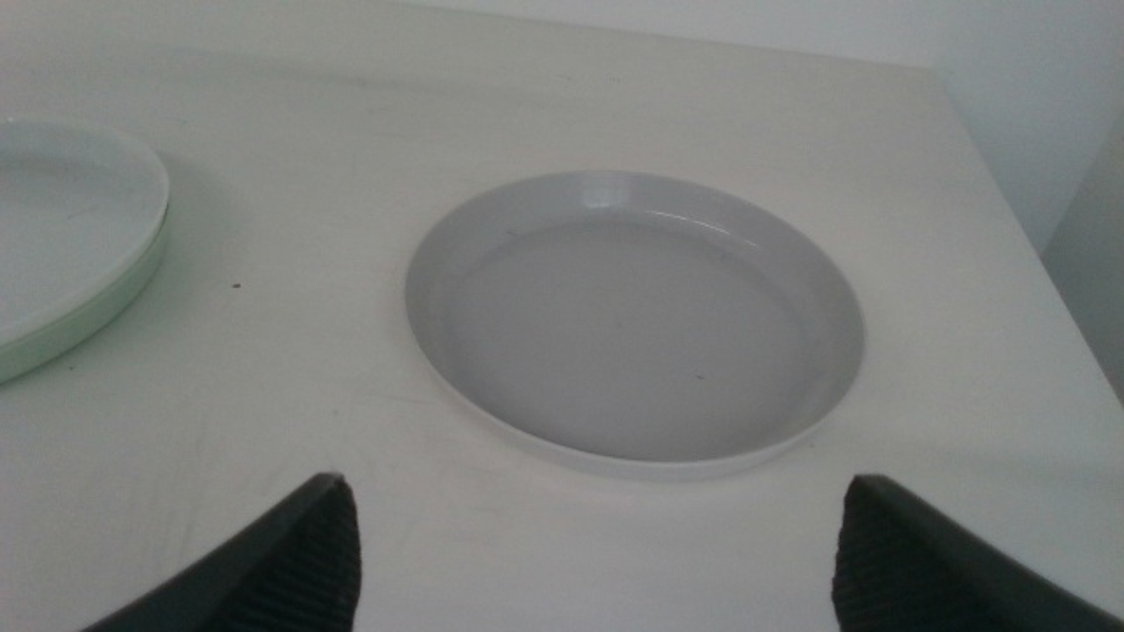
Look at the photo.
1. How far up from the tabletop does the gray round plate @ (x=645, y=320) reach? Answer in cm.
Roughly 1.6 cm.
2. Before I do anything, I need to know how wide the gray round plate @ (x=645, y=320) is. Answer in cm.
Roughly 17.7 cm.
